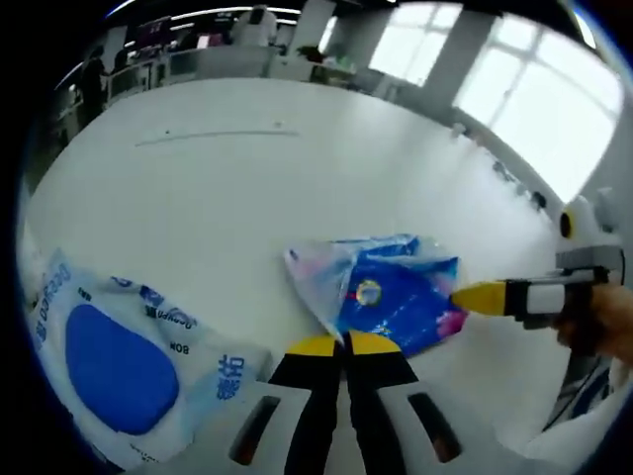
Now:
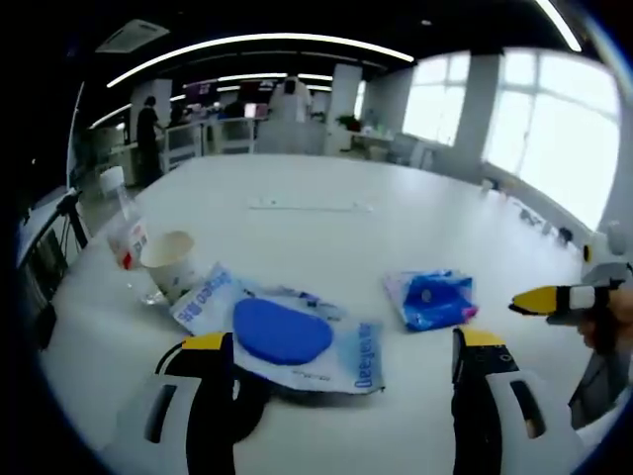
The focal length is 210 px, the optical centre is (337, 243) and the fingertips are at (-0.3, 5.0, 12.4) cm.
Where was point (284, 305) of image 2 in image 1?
[118, 318]
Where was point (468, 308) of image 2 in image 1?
[447, 312]
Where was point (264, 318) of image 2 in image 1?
[97, 342]
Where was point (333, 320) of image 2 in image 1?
[179, 350]
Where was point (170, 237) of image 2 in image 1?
out of view
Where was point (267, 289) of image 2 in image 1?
[103, 285]
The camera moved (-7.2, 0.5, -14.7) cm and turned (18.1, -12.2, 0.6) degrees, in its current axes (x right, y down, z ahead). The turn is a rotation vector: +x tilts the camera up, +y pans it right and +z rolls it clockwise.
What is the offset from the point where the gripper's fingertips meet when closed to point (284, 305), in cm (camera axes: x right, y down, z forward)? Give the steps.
Same point in image 1: (118, 318)
Lens distortion: too large to triangulate
Estimated depth ≈ 23.3 cm
Right of the camera ≈ -6.2 cm
Down from the camera ≈ 7.2 cm
Offset = (right, down, depth) - fingertips = (-6.2, 7.2, 23.3) - (-0.3, 5.0, 12.4) = (-5.9, 2.2, 10.9) cm
Between the fingers? no
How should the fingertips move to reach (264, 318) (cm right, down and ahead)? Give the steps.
Same point in image 1: (97, 342)
Lens distortion: too large to triangulate
Estimated depth ≈ 20.0 cm
Right of the camera ≈ -7.6 cm
Down from the camera ≈ 7.7 cm
Offset = (right, down, depth) - fingertips = (-7.6, 7.7, 20.0) - (-0.3, 5.0, 12.4) = (-7.3, 2.7, 7.6) cm
Between the fingers? no
